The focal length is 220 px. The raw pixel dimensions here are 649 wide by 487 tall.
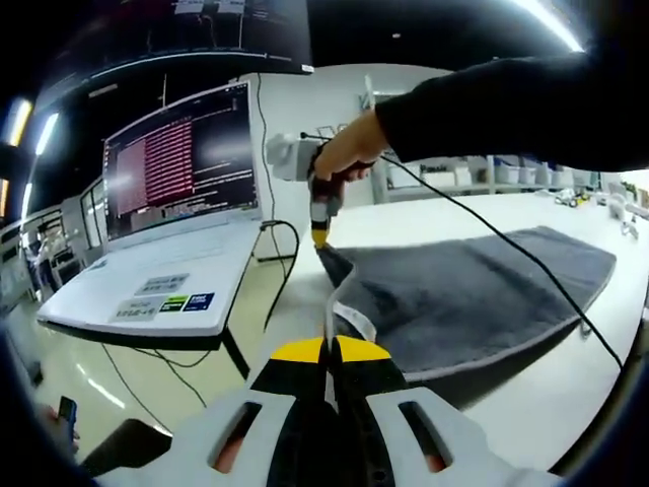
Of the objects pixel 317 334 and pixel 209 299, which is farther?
pixel 317 334

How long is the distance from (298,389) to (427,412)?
0.152 feet

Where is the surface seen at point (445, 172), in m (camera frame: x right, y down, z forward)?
(1.487, -0.886, 2.347)

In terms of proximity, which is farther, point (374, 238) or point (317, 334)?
point (374, 238)

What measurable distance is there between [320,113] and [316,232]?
2692mm

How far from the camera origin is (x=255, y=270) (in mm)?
2578

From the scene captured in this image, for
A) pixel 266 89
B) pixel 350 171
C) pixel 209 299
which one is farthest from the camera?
pixel 266 89

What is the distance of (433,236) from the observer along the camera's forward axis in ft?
1.681

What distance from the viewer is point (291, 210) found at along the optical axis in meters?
2.714

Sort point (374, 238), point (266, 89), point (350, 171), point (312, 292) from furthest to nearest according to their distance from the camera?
point (266, 89) → point (374, 238) → point (312, 292) → point (350, 171)

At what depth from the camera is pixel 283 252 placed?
2.847 metres

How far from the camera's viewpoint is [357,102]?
241.5 cm

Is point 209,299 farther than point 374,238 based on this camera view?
No

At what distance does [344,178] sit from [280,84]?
114.88 inches

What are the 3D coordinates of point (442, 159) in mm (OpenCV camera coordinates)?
(1632, -1187, 2611)

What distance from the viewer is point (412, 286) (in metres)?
0.302

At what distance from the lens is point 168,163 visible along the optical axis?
270 mm

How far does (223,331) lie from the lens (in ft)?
0.320

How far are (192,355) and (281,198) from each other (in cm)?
205.8

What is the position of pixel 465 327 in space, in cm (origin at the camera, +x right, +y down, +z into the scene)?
(15.5, 9.5, 19.4)

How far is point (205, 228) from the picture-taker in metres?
0.296

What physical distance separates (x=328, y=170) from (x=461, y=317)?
250 mm

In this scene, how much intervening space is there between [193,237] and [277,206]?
8.176 feet
